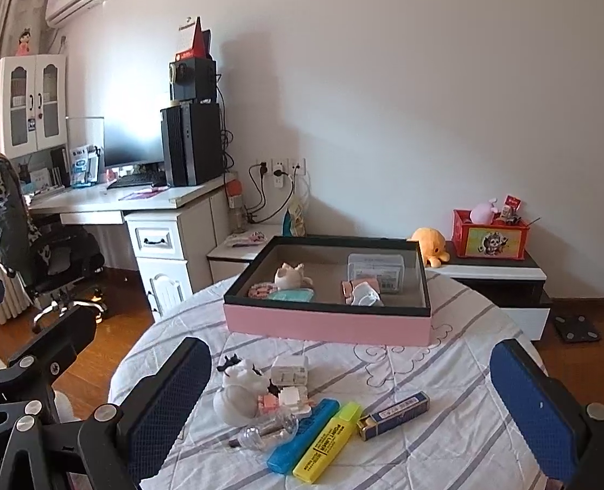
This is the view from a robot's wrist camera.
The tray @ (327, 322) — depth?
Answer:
Looks like 43 centimeters.
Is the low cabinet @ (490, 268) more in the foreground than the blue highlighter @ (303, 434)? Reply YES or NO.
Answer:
NO
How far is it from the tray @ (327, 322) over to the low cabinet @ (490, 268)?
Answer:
Just about 111 centimeters.
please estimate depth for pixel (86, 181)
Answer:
I'd say 196 centimeters.
